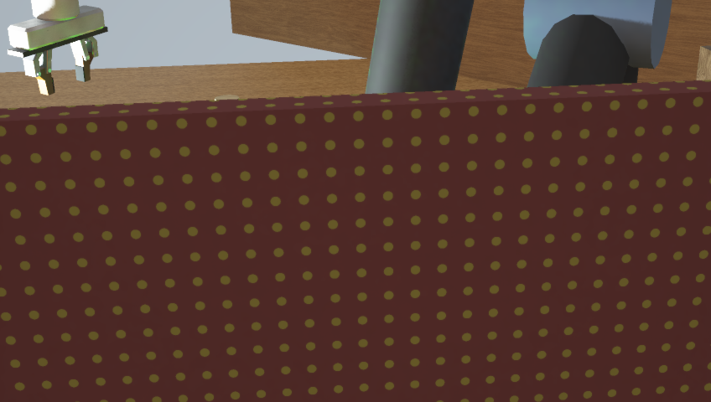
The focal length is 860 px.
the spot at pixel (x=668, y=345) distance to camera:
416 mm.
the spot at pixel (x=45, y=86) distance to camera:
964 mm.
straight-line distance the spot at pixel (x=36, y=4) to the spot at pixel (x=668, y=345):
775 mm.
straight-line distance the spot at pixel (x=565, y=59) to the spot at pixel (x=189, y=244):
382 mm.
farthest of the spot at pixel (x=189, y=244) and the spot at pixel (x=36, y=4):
The spot at pixel (x=36, y=4).
